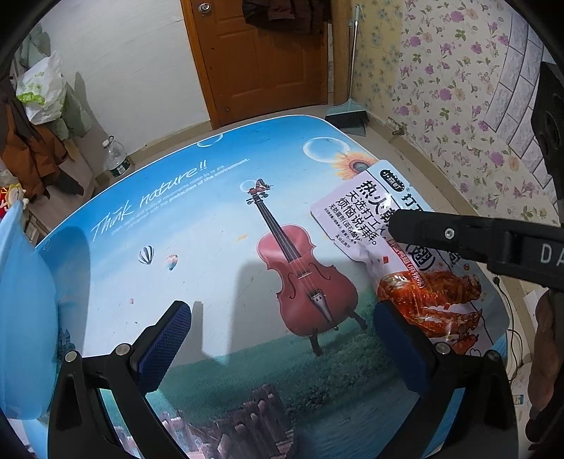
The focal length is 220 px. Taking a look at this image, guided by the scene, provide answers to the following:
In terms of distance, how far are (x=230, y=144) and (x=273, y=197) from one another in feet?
0.352

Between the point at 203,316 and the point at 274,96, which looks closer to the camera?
the point at 203,316

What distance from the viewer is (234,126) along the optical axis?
4.370ft

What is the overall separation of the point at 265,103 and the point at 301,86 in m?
0.297

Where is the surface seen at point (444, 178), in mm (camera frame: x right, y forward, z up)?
(828, 835, 307)

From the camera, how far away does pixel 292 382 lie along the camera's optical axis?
0.313 feet

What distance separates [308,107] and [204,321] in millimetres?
1697

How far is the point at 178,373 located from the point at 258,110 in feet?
5.243

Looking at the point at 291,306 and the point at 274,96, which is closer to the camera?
the point at 291,306

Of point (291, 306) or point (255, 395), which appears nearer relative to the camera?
point (255, 395)

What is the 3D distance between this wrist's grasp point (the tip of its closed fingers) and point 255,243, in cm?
4.0

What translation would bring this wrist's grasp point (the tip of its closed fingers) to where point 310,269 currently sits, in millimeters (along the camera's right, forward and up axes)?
(18, 3, 16)

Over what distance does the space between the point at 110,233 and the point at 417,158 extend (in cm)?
129.4

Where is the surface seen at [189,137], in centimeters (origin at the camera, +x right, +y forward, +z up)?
(-64.5, 131.6, 71.5)

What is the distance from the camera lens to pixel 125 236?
0.541 feet

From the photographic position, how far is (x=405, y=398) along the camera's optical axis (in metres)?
0.079

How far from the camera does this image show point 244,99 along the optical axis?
1.244m

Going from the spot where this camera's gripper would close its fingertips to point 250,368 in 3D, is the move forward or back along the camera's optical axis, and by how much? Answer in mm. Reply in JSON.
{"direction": "back", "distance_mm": 29}

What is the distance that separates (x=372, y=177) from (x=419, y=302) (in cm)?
10.4

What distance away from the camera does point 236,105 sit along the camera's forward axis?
1258mm

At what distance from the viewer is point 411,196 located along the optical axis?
140mm

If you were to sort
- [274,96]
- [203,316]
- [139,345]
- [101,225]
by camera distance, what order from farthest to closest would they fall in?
1. [274,96]
2. [101,225]
3. [203,316]
4. [139,345]

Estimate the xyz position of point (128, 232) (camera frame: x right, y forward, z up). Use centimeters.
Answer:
(-14.4, 16.7, 0.7)

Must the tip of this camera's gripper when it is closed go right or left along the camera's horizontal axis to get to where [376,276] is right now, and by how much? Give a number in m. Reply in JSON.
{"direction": "right", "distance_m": 0.057}

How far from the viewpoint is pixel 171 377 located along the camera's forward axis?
0.321 ft

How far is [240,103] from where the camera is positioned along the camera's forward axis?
1258 mm

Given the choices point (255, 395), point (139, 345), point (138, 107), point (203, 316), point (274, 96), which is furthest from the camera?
point (274, 96)
